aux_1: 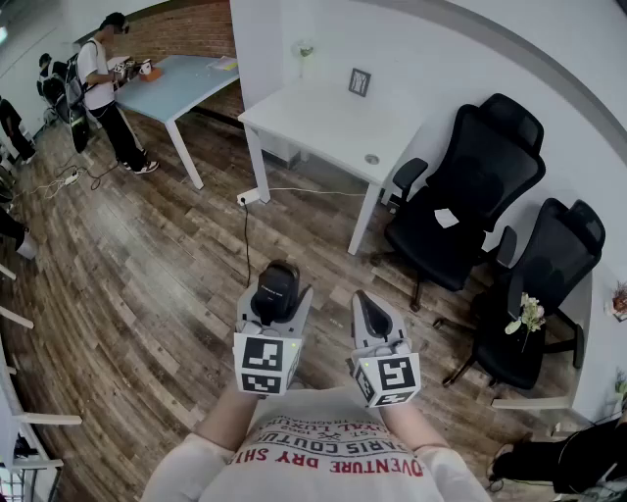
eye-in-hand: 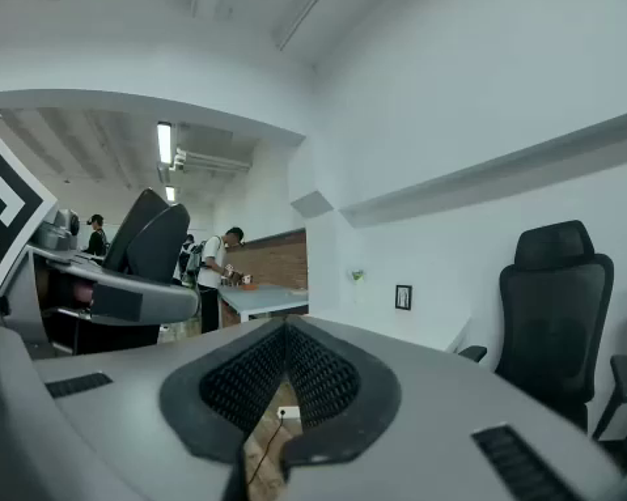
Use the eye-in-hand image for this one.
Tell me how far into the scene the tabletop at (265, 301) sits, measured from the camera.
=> Somewhere near 5.6 feet.
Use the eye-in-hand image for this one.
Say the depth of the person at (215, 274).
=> About 6.3 feet.
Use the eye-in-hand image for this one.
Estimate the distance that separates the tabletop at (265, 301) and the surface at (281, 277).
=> ~2.7 feet
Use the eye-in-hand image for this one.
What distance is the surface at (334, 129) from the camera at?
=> I'd say 4.6 feet.
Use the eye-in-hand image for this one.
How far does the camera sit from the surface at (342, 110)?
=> About 4.4 feet from the camera.
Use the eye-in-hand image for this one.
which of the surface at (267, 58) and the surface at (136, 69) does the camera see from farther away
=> The surface at (267, 58), it's more distant.
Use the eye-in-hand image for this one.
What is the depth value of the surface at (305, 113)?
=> That's 4.8 feet.
